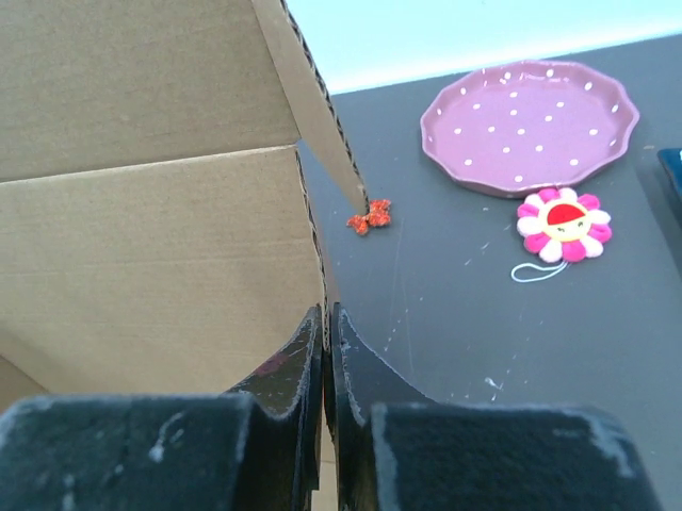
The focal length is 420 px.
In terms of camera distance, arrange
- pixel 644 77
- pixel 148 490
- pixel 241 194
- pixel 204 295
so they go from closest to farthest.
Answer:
pixel 148 490
pixel 241 194
pixel 204 295
pixel 644 77

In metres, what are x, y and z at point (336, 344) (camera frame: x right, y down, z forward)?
(-0.001, 0.022, 0.108)

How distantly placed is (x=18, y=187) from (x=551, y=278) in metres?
0.343

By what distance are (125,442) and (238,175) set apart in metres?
0.125

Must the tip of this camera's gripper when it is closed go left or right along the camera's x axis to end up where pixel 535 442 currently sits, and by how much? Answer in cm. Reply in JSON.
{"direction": "right", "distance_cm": 1.9}

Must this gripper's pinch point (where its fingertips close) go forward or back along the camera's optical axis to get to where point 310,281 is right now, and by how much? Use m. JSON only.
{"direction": "forward", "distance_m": 0.021}

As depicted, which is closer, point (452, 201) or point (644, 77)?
point (452, 201)

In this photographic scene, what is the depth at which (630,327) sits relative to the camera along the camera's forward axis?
0.961 feet

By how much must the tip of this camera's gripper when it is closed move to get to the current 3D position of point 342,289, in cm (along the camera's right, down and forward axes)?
(0.5, 0.7, 22.8)

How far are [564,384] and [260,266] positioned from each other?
0.231 meters

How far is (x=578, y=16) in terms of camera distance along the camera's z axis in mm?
480

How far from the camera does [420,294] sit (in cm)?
35.3

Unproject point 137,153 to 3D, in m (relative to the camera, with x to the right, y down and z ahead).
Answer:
(-0.074, -0.038, 0.151)

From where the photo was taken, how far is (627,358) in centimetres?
28.2

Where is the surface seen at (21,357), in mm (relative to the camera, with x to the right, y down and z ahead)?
(-208, 64, 269)

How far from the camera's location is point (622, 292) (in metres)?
0.308

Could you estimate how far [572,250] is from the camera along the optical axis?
0.327 m

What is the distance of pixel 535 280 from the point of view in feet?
1.089

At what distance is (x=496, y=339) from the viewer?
0.314 meters

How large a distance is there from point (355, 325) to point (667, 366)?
0.720 ft

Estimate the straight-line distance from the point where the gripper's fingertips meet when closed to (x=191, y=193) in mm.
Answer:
70

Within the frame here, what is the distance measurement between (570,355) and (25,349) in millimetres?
365

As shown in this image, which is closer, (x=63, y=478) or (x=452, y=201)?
(x=63, y=478)

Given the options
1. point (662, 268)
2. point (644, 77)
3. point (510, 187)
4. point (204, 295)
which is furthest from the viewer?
point (644, 77)

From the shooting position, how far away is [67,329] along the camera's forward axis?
9.36 inches

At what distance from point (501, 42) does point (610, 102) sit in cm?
17.2

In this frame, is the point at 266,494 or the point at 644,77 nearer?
the point at 266,494
